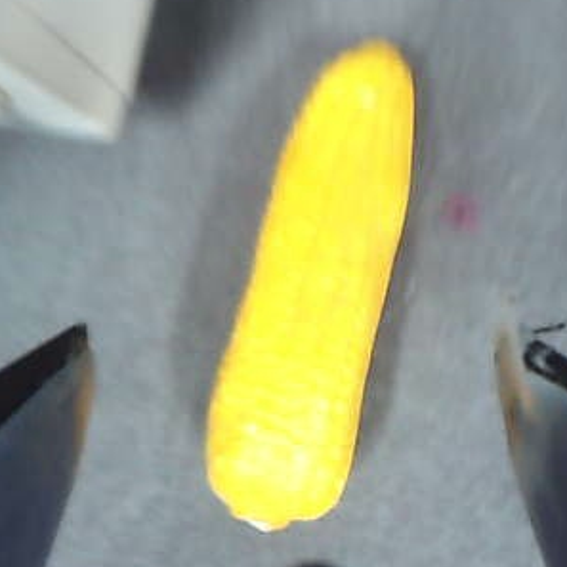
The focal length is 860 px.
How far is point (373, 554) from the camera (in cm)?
24.6
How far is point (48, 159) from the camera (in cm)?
27.4
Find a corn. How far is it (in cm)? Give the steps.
Pixel: (314, 270)
Edges: (260, 530), (365, 43)
Span in the image = sqrt((365 - 260)^2 + (530 - 43)^2) = 498 px
Actual span ≈ 13.6 cm
Depth = focal length * actual span / span in the image = 860 * 13.6 / 498 = 23.5 cm
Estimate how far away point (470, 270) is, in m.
0.256
